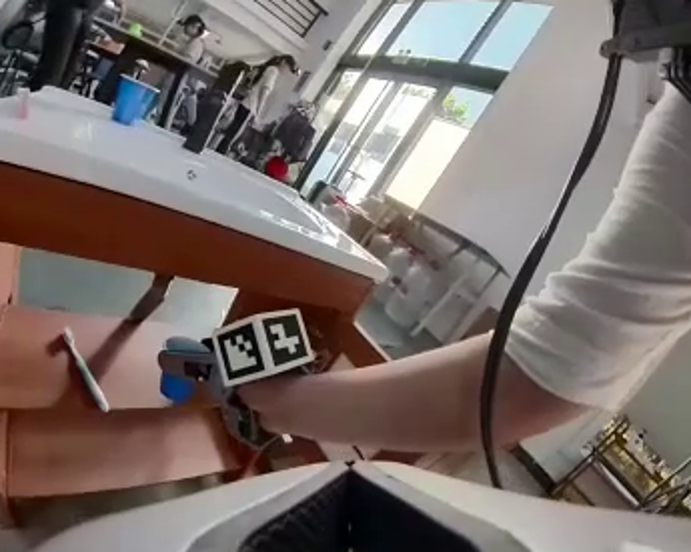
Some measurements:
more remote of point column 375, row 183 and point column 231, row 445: point column 375, row 183
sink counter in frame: yes
